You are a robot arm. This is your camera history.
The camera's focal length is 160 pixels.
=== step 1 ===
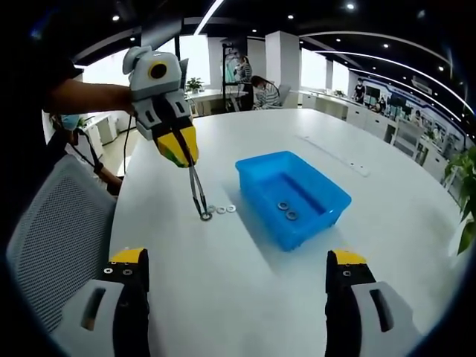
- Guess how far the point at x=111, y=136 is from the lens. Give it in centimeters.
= 291.7
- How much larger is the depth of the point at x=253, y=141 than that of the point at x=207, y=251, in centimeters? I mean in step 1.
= 28.9
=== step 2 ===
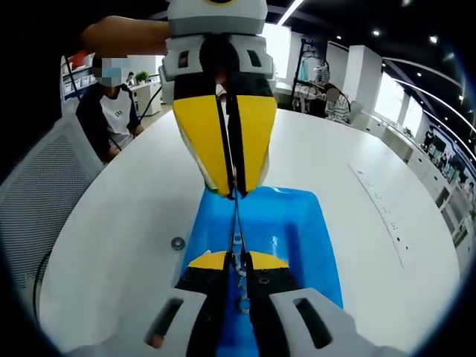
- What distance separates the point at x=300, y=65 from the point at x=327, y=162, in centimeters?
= 172.3
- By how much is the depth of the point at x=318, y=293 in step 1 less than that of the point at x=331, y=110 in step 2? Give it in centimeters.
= 157.2
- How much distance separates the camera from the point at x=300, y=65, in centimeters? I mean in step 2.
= 134.3
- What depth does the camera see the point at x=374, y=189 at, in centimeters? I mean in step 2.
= 26.8
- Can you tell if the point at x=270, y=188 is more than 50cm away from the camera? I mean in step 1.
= No
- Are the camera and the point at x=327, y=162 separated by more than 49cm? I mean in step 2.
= No
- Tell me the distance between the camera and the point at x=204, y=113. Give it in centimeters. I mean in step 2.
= 6.3
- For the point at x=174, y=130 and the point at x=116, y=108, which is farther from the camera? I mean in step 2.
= point at x=116, y=108
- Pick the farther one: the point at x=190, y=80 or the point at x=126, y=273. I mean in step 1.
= point at x=190, y=80
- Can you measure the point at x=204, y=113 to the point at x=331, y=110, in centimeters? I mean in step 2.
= 227.5
